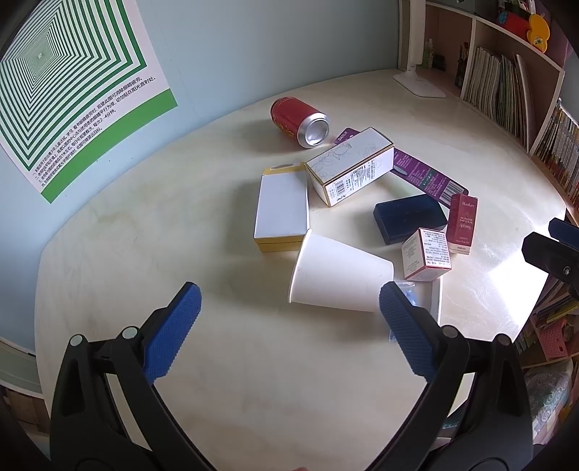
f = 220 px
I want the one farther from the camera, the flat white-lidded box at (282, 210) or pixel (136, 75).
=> pixel (136, 75)
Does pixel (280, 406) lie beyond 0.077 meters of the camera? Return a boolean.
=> true
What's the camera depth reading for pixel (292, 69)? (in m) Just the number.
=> 0.452
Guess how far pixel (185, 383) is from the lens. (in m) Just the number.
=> 0.187
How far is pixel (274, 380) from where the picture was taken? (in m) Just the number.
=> 0.184
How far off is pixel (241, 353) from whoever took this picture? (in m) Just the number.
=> 0.204
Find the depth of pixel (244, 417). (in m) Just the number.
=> 0.163
